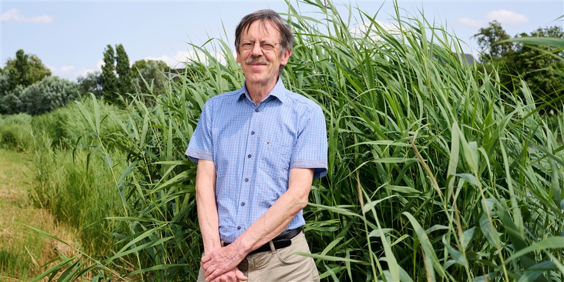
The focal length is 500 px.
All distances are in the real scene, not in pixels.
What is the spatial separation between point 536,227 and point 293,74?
1459 mm

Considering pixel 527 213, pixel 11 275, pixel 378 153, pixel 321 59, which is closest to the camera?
pixel 527 213

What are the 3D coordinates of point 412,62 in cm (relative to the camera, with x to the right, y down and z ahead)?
(69, -41, 262)

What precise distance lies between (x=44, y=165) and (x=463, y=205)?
5461 millimetres

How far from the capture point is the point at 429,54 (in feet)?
9.76

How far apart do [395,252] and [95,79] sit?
150 ft

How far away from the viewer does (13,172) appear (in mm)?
9039

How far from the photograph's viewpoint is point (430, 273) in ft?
4.55

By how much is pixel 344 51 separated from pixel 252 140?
3.09 feet

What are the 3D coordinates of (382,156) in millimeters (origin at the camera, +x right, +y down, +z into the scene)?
(450, 72, 2223)

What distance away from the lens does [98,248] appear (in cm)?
425

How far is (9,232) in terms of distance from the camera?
185 inches

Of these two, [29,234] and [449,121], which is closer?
[449,121]

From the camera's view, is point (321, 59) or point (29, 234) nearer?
point (321, 59)

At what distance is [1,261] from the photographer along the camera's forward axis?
4.11 meters

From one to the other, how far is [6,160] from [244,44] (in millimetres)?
10667

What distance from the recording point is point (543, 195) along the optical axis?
2.20 m

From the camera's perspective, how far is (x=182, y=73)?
3.55m

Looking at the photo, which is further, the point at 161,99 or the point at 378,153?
the point at 161,99

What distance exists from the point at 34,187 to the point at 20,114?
15872 mm

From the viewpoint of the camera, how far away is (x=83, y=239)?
4438 mm

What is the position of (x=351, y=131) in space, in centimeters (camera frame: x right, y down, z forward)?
(32, -5, 231)

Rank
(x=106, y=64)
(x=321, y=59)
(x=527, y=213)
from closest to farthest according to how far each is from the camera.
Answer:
1. (x=527, y=213)
2. (x=321, y=59)
3. (x=106, y=64)
